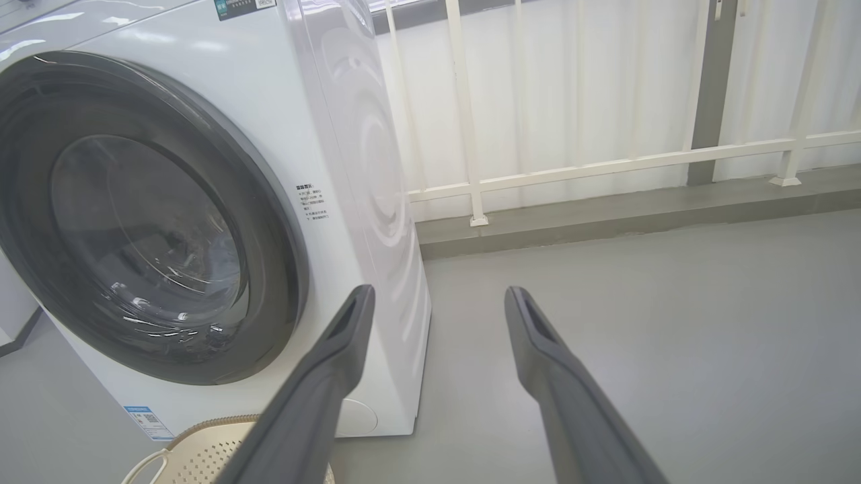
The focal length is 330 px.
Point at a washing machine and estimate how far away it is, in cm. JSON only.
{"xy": [255, 165], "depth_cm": 37.8}
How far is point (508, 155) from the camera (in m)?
1.288
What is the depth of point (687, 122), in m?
1.137
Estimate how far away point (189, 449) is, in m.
0.562
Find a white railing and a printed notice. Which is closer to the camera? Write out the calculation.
White railing: pixel (790, 145), depth: about 110.9 cm
Printed notice: pixel (312, 200), depth: about 41.2 cm
Compare the depths: 41.2 < 110.9
Closer: printed notice
